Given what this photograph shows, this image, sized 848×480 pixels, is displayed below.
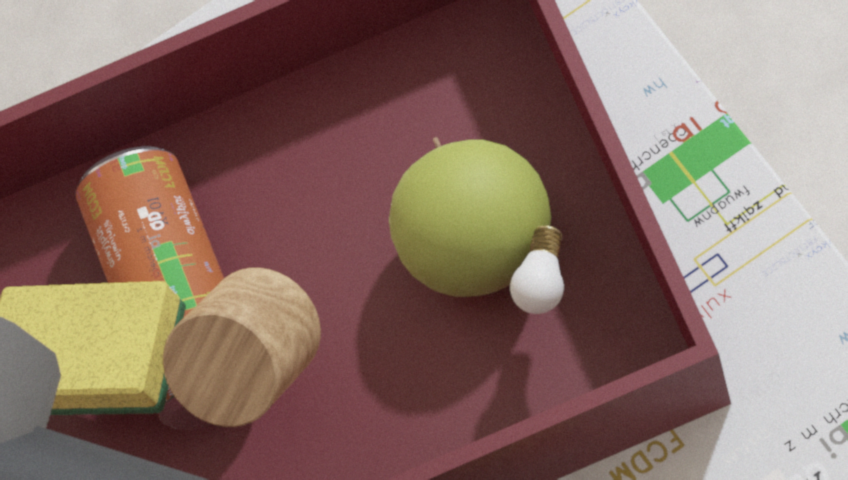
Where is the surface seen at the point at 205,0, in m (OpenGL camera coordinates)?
(-0.183, 0.201, -2.620)

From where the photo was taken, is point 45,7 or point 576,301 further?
point 45,7

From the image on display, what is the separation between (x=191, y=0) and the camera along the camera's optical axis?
8.604ft

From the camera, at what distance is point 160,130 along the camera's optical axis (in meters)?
1.579

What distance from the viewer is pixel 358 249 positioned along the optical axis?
1.538 meters

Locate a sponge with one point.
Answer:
(101, 341)

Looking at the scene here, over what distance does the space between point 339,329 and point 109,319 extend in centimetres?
12.1

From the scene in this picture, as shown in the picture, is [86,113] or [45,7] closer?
[86,113]

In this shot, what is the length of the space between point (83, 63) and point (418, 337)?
1154mm

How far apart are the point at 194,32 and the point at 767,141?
3.444 ft

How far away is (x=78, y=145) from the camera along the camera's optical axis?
1561 mm

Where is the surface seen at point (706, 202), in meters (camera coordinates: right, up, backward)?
(0.137, 0.018, -1.519)

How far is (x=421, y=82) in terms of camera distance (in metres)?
1.564

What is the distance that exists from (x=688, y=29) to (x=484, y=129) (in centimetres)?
101.1

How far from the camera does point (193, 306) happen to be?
4.875ft

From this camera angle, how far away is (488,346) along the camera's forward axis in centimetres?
150.9

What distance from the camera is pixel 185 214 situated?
151.4 cm

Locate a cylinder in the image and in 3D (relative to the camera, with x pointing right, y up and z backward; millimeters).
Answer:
(241, 347), at (-82, -48, -1406)
